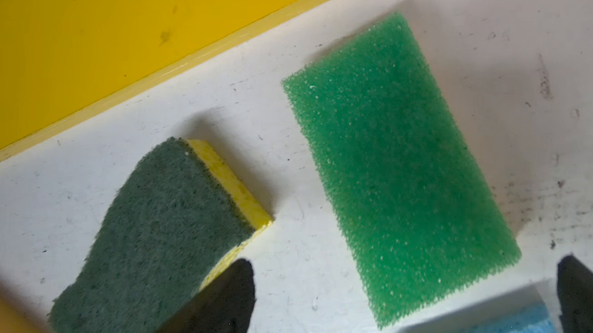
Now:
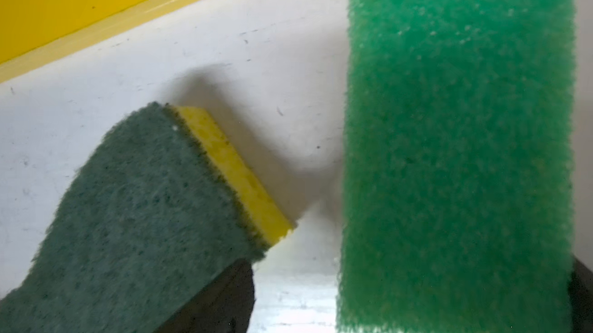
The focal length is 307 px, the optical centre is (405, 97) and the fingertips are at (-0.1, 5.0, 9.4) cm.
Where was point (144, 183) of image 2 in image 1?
[165, 195]
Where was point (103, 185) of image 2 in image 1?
[136, 199]
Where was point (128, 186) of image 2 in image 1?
[154, 198]
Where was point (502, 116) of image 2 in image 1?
[411, 130]
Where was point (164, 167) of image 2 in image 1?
[179, 182]
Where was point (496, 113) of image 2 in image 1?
[406, 130]
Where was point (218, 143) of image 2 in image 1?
[216, 163]
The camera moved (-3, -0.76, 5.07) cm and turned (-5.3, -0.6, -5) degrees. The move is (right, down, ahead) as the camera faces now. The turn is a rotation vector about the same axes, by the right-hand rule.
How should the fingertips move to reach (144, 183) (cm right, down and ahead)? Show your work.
In image 1: (165, 195)
Lens distortion: small, but non-square pixels can throw off triangulation
Depth by eye ≈ 10.9 cm
Right of the camera ≈ -9.3 cm
Down from the camera ≈ 2.9 cm
From the fingertips = (right, down, depth) − fingertips = (-9.3, 2.9, 10.9) − (-0.1, 5.0, 9.4) = (-9.2, -2.1, 1.5) cm
Between the fingers? no
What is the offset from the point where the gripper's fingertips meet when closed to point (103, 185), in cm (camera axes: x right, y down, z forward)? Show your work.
In image 1: (136, 199)
Lens distortion: small, but non-square pixels can throw off triangulation
Depth by eye ≈ 11.0 cm
Right of the camera ≈ -10.9 cm
Down from the camera ≈ 3.0 cm
From the fingertips = (right, down, depth) − fingertips = (-10.9, 3.0, 11.0) − (-0.1, 5.0, 9.4) = (-10.8, -2.0, 1.6) cm
Between the fingers? no
